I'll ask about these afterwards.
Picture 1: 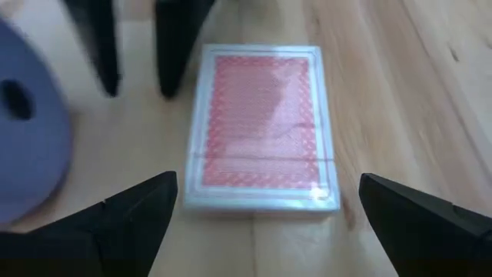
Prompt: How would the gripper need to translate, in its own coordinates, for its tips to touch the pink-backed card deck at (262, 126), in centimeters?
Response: 0.3 centimetres left, 1.9 centimetres up, 2.1 centimetres forward.

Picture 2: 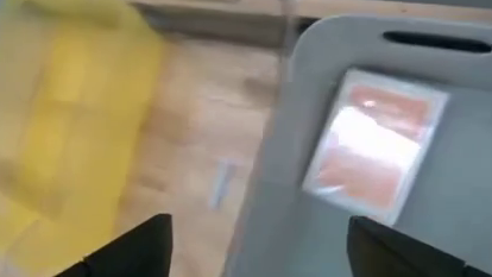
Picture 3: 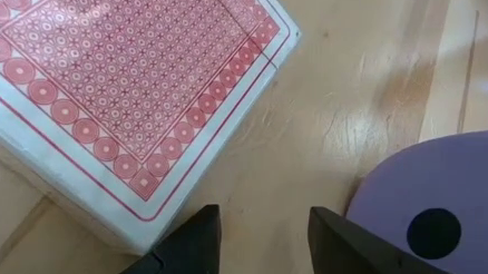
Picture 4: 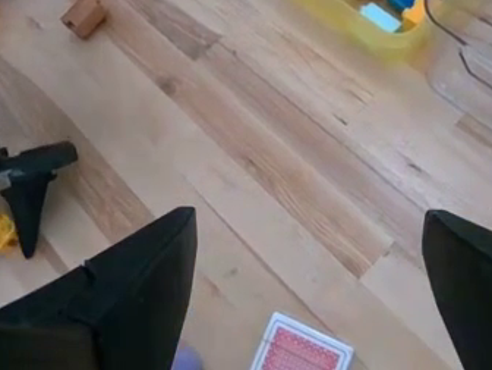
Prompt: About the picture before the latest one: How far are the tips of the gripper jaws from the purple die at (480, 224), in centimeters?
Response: 6.0 centimetres.

